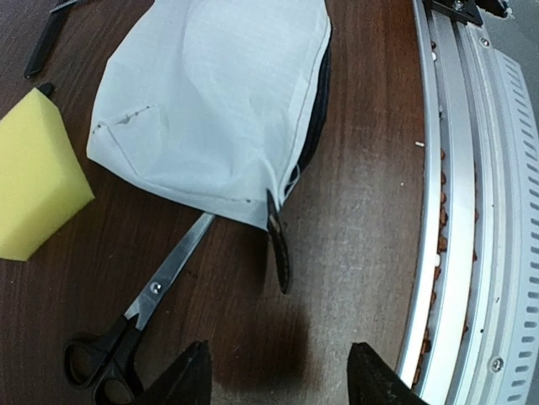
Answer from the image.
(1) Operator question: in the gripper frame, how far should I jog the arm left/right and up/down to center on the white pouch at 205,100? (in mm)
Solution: To center the white pouch at 205,100 on the tool axis, the gripper moves 32 mm left and 83 mm up.
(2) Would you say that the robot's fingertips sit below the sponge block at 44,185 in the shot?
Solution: Yes.
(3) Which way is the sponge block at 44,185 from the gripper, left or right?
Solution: Left, as far as I can tell.
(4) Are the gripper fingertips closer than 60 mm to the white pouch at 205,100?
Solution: no
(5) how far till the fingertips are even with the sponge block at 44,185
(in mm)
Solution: About 43 mm, forward only.
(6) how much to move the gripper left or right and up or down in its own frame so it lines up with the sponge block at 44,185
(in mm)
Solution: Move the gripper 121 mm left and 53 mm up.
